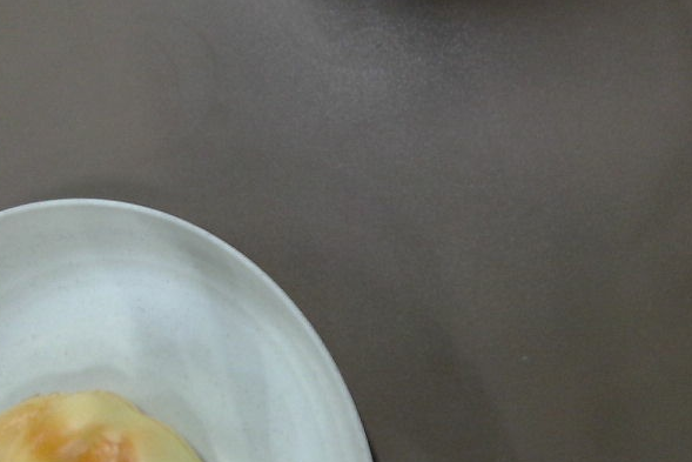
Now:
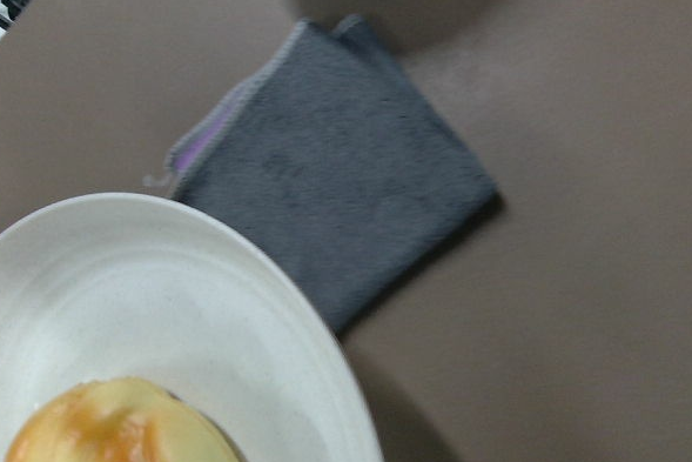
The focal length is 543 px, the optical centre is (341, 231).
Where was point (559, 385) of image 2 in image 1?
out of view
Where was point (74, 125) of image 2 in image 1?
out of view
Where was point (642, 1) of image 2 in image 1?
out of view
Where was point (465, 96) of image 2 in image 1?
out of view
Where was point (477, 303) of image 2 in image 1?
out of view
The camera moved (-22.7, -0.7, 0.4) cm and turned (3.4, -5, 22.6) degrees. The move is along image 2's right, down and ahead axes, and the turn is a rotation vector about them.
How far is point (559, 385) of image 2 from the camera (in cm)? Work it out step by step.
Match in image 1: out of view, so can't triangulate
Depth ~ 22.8 cm
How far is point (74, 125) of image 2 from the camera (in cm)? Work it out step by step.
Match in image 1: out of view, so can't triangulate
Depth ~ 32.0 cm
